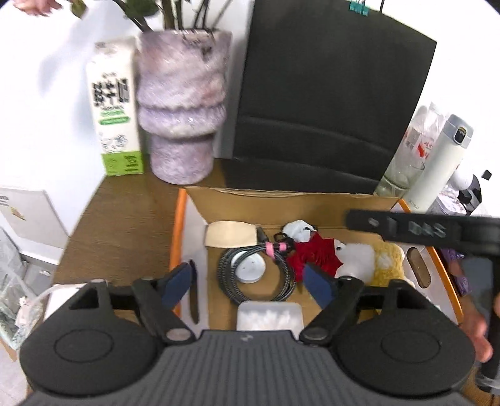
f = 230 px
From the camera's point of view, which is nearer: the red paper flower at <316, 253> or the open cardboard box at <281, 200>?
red paper flower
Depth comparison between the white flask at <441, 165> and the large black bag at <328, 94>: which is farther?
white flask
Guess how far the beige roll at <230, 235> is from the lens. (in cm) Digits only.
29
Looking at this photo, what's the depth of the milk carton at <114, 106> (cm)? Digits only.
28
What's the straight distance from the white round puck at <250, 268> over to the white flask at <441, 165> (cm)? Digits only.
38
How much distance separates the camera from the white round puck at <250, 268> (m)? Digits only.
0.27
